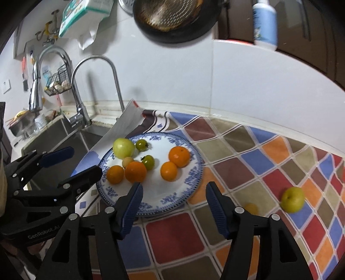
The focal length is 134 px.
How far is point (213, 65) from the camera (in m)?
0.26
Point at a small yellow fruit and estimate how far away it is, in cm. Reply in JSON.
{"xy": [251, 209], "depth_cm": 16.3}
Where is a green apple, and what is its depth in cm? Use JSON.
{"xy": [122, 147], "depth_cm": 26.3}
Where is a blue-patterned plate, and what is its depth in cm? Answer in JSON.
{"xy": [195, 172], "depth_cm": 24.1}
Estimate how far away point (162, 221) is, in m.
0.18
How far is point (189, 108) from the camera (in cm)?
36.5
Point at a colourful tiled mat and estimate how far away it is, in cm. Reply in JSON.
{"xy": [237, 167], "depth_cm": 25.5}
